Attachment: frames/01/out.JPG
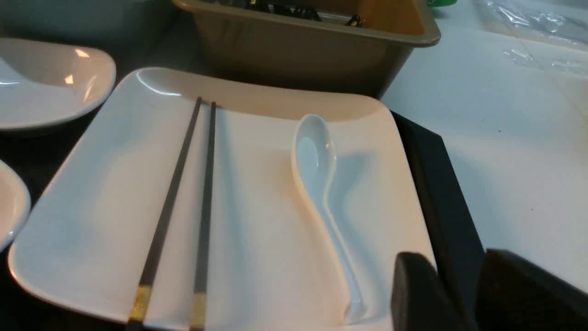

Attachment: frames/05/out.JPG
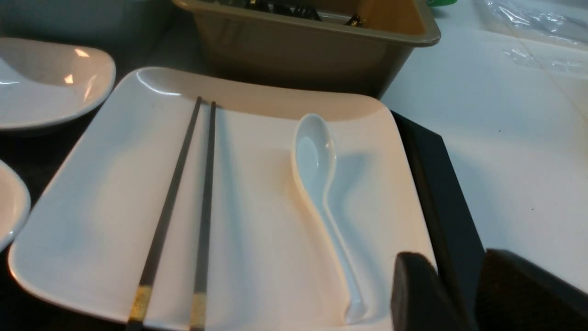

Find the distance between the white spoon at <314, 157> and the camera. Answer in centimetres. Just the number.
33.7
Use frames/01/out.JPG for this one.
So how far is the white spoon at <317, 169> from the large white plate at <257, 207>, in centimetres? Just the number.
6.3
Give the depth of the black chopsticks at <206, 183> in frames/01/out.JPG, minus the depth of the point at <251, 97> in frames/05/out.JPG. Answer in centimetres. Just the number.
-7.7
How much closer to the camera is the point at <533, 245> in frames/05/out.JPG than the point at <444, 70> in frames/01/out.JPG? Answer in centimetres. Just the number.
19.4
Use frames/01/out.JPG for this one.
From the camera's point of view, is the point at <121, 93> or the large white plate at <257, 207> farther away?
point at <121, 93>
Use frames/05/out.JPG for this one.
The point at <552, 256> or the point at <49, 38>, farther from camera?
point at <49, 38>
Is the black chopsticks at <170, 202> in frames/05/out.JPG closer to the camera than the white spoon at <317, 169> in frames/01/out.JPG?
Yep.
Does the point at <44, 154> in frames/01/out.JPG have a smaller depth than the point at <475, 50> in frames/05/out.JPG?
Yep.
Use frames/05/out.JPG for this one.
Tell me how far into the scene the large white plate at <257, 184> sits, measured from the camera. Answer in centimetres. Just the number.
30.5
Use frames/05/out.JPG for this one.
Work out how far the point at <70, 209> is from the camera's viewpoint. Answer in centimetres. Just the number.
26.0
